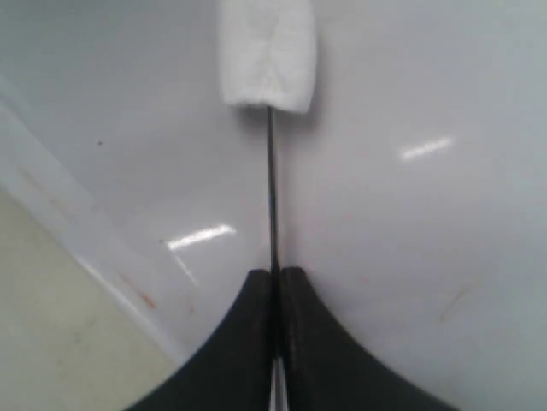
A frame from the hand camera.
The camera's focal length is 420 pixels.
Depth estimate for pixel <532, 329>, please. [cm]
11.6 cm
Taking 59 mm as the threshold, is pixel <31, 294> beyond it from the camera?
Yes
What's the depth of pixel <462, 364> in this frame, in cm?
12.2 cm
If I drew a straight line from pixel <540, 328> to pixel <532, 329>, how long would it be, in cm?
0.2 cm
